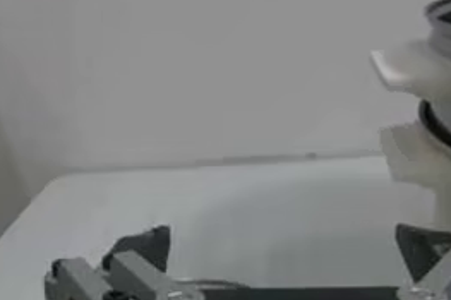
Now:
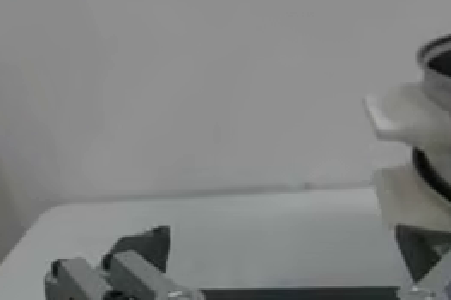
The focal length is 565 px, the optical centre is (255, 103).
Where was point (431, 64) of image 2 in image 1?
[440, 17]
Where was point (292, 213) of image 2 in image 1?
[297, 181]
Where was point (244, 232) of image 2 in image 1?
[249, 199]
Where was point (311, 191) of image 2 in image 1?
[316, 160]
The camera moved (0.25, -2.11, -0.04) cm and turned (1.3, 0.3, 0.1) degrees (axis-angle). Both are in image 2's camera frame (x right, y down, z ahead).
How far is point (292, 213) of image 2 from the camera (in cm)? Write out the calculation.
In image 1: (297, 181)
Lens distortion: small
With the camera's turn undone = (297, 181) rotated by (-1.3, -0.3, -0.1) degrees = (294, 194)
Shift in y = 194 − 213 = -19 px
Pixels from centre = 194 − 103 = 91 px
Depth = (focal length × move down − pixels from centre × move ahead) ÷ shift = (565 × (-2.11) − 91 × (-0.04)) ÷ (-19) = (-1192.15 − (-3.64)) ÷ (-19) = -1188.51 ÷ (-19) = 62.6 cm
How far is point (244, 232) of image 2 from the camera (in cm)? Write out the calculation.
In image 1: (249, 199)
Lens distortion: small
With the camera's turn undone = (249, 199) rotated by (-1.3, -0.3, -0.1) degrees = (246, 212)
Shift in y = 212 − 232 = -20 px
Pixels from centre = 212 − 103 = 109 px
Depth = (focal length × move down − pixels from centre × move ahead) ÷ shift = (565 × (-2.11) − 109 × (-0.04)) ÷ (-20) = (-1192.15 − (-4.36)) ÷ (-20) = -1187.79 ÷ (-20) = 59.4 cm
